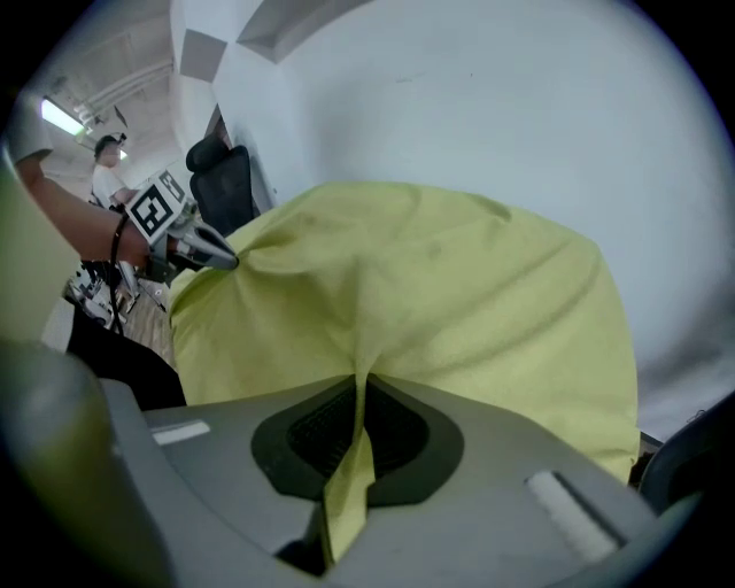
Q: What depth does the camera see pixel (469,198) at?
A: 33.0 cm
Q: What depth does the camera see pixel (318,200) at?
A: 42.1 cm
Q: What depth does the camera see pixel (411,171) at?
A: 47.2 cm
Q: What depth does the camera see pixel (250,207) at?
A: 67.9 cm
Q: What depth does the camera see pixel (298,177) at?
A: 74.3 cm
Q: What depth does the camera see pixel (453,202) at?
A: 29.3 cm
